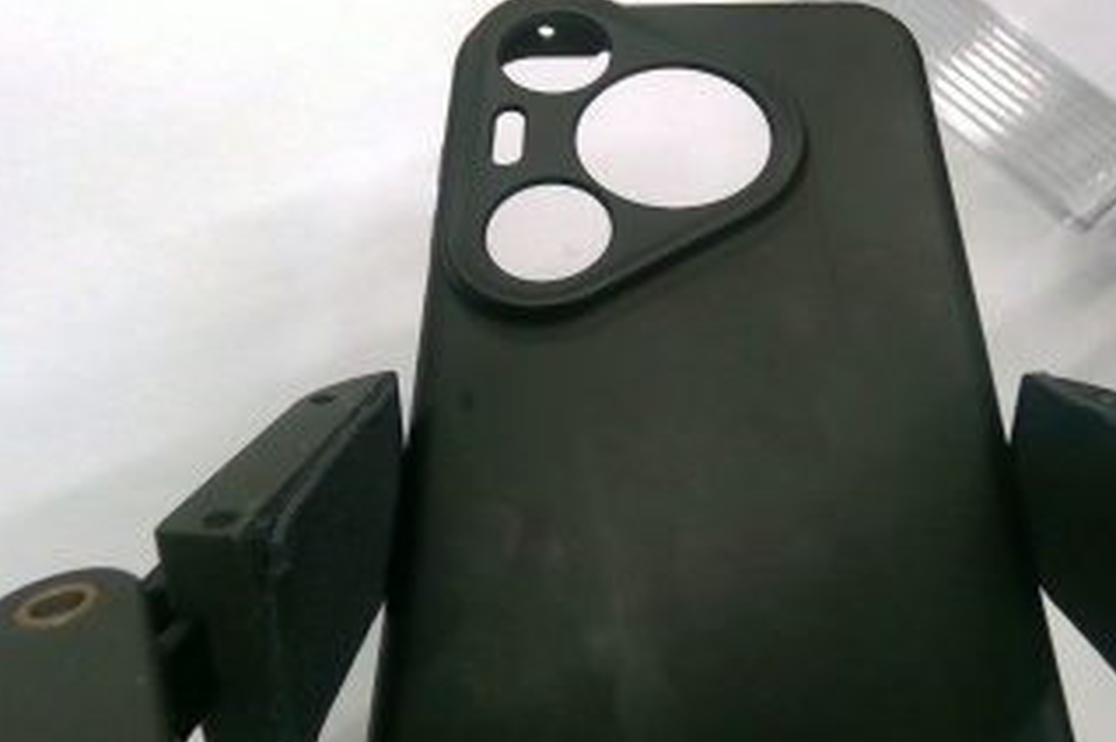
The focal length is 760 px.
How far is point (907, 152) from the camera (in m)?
0.104
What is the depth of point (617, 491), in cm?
8.8
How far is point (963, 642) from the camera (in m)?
0.081
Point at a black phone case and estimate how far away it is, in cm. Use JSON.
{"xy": [715, 635], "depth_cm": 8.2}
